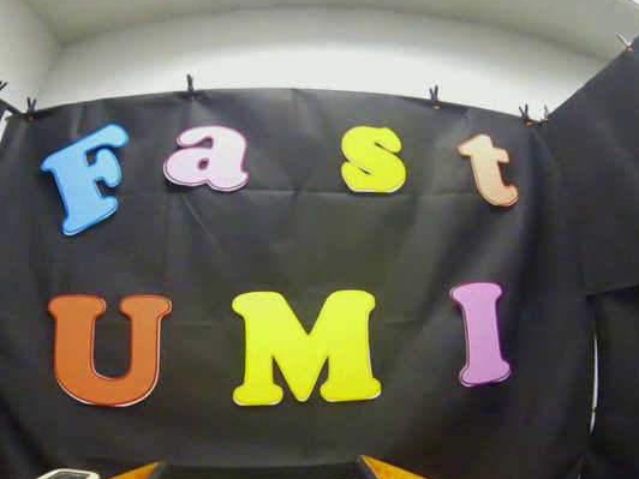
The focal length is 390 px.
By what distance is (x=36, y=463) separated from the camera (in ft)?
1.950

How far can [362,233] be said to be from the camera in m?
0.962

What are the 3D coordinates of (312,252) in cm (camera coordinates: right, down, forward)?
(-1.5, 3.5, 91.8)

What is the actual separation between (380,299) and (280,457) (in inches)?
18.87

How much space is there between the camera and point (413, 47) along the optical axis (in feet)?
4.802

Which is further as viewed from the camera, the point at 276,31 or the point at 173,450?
the point at 276,31

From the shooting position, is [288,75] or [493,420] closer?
[493,420]

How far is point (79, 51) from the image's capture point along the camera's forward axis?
4.801ft

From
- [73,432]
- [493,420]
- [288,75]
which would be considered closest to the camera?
[73,432]

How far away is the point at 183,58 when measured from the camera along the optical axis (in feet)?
4.843

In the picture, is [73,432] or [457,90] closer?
[73,432]

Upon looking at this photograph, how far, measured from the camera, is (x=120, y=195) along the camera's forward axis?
89.2 centimetres

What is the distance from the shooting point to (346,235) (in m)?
0.950

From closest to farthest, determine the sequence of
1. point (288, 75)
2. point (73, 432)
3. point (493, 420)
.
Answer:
point (73, 432) < point (493, 420) < point (288, 75)

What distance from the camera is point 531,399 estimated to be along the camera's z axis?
85.0cm

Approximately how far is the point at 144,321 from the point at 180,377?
0.169 metres

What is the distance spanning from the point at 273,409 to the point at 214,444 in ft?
0.531

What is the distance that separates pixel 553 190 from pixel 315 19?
4.228 ft

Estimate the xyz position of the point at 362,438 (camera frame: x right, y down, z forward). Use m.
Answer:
(0.112, 0.502, 0.756)

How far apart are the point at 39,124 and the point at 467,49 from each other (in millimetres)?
1767

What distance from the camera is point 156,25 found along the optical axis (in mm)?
1562

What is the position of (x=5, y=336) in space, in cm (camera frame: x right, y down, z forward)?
(-74.3, 23.2, 66.0)

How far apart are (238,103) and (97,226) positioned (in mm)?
563
